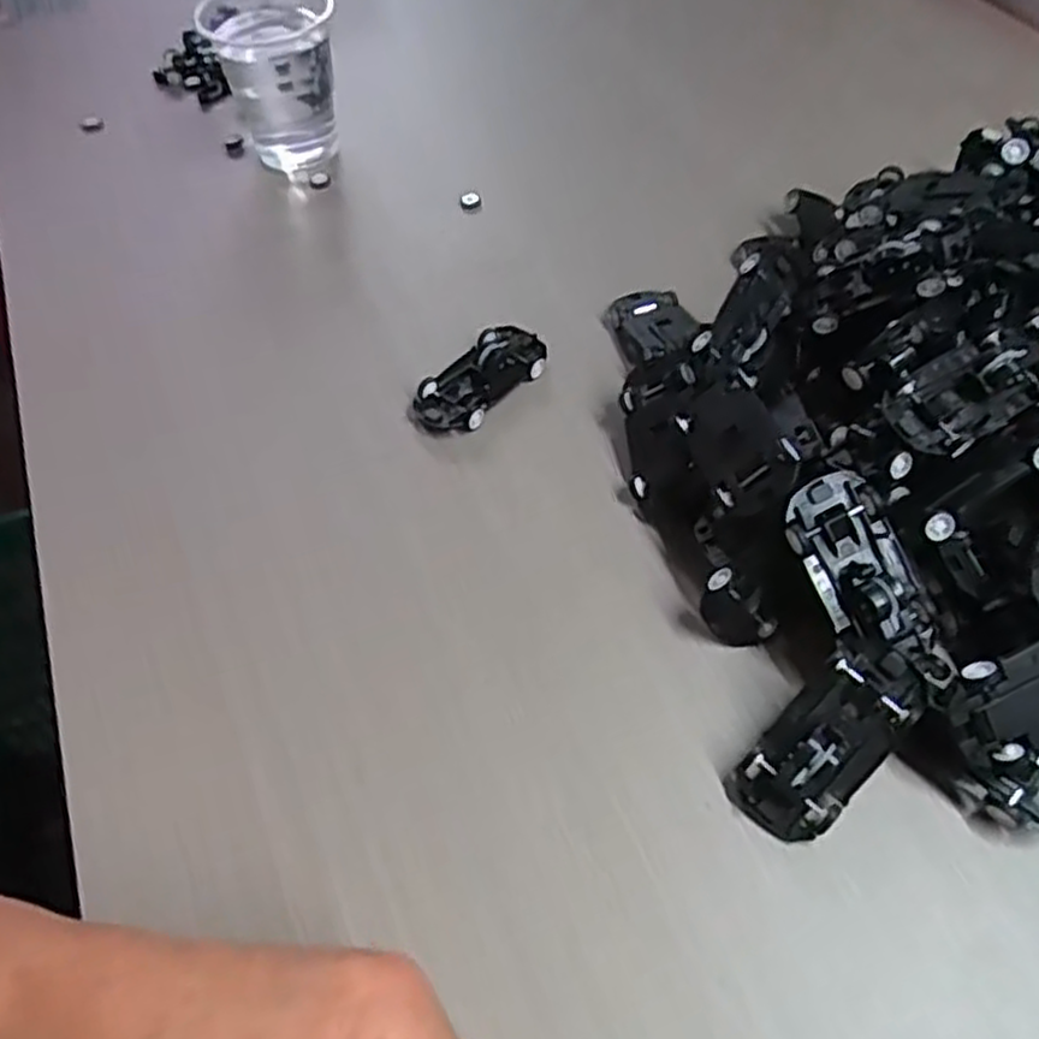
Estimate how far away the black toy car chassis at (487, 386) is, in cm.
37.0
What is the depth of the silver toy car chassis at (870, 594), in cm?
27.5
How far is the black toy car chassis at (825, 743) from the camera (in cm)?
26.1
